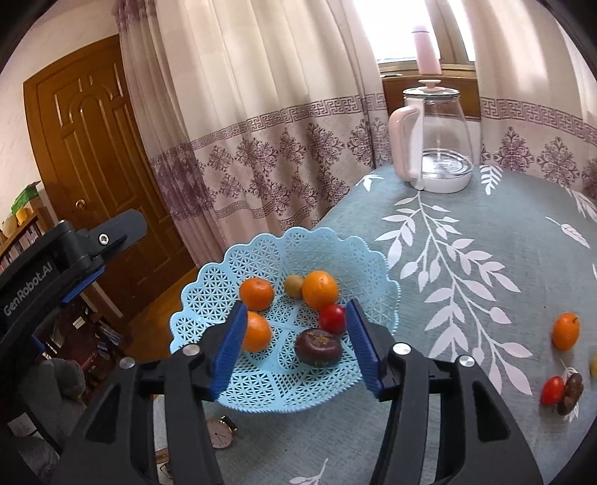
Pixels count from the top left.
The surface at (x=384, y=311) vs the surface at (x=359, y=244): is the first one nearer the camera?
Yes.
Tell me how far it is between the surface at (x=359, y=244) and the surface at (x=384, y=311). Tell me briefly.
Going straight from the surface at (x=359, y=244) to the surface at (x=384, y=311) covers 8 cm.
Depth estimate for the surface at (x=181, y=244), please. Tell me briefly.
From where the picture was taken, the surface at (x=181, y=244) is about 166 cm away.
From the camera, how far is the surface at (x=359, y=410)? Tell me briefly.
The range from the camera to the surface at (x=359, y=410) is 15 cm.
